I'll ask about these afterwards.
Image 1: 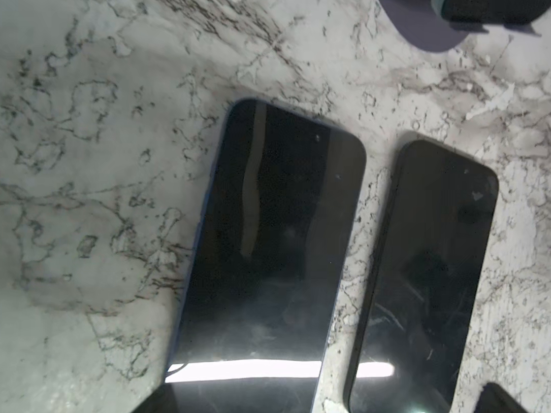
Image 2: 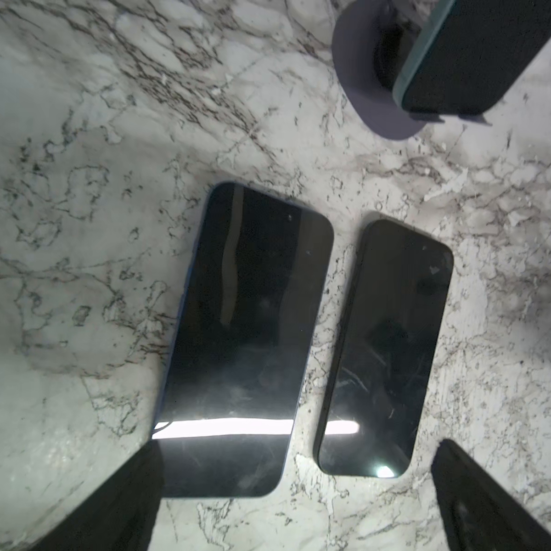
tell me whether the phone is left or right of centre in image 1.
right
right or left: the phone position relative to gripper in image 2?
right
